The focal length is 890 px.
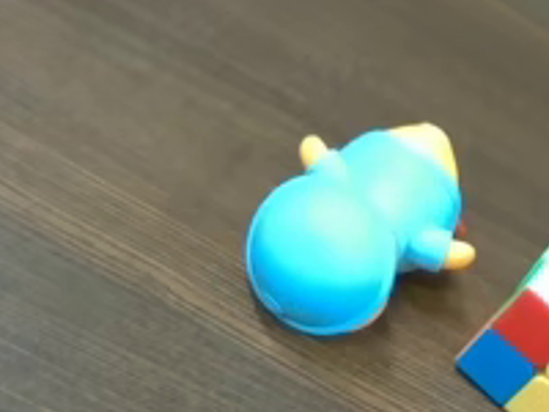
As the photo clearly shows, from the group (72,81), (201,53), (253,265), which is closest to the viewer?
(253,265)

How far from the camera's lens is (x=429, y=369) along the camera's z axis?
32.5 cm

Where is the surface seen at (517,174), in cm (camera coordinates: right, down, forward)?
(12.4, -1.6, 44.7)

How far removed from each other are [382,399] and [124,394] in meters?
0.090

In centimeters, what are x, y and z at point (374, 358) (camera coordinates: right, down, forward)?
(3.7, 5.5, 31.8)

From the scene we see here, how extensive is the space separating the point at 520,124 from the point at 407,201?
0.607 feet

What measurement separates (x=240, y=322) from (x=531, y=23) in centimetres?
37.5

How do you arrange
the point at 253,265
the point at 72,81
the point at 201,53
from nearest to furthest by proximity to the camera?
the point at 253,265, the point at 72,81, the point at 201,53

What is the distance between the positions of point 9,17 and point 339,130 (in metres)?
0.145

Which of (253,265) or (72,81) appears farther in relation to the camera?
(72,81)

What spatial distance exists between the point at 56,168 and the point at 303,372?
114 mm

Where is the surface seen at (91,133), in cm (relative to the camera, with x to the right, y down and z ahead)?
(-6.7, -2.6, 35.0)

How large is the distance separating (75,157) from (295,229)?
9.3 centimetres

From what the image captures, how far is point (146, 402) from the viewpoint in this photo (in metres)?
0.272

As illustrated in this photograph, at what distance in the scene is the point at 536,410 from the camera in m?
0.313

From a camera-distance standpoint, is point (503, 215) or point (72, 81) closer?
point (72, 81)

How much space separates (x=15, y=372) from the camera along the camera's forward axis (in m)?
0.264

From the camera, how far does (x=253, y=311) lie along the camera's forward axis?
314 mm

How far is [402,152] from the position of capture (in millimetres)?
335

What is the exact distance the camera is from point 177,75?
1.300 ft

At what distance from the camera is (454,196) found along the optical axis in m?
0.339

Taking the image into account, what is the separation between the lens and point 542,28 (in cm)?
59.1
